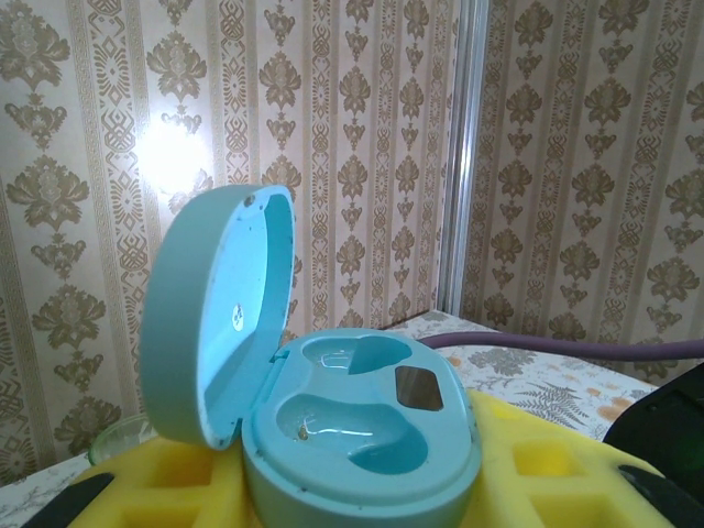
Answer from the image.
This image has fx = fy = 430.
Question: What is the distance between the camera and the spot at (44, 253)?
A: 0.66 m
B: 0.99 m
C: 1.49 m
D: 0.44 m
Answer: D

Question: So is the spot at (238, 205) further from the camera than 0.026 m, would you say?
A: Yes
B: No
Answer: A

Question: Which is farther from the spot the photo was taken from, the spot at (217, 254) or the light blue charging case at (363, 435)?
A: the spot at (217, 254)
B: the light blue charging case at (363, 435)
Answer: B

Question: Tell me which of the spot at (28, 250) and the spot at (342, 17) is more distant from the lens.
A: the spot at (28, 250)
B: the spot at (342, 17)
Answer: B

